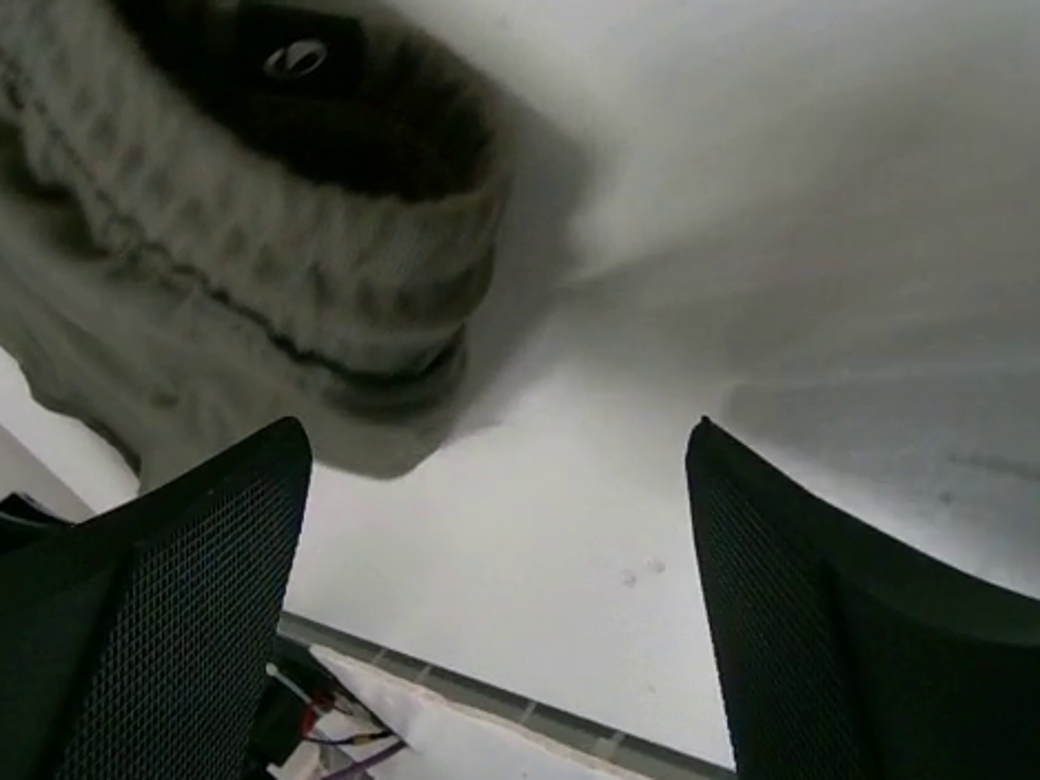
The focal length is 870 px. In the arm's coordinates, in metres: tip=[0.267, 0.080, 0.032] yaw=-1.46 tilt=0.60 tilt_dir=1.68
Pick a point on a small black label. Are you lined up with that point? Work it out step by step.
Small black label: at (302, 54)
Where the gripper would land if lowered straight down: (574, 339)
Offset right in the picture ≈ -0.042 m
Offset up in the picture ≈ 0.052 m
Picture right, in the arm's axes = (cos(yaw), sin(yaw)) = (cos(-1.46), sin(-1.46)) = (0.111, -0.994)
Picture up, in the arm's axes = (-sin(yaw), cos(yaw)) = (0.994, 0.111)
Move = offset right × picture right + offset up × picture up = -0.042 × (0.111, -0.994) + 0.052 × (0.994, 0.111) = (0.047, 0.048) m
Goal = tip + move = (0.267, 0.080) + (0.047, 0.048) = (0.314, 0.128) m
Distance to move = √(0.047² + 0.048²) = 0.067 m
Lined up (within 0.02 m)? 0.067 ≥ 0.02, so no
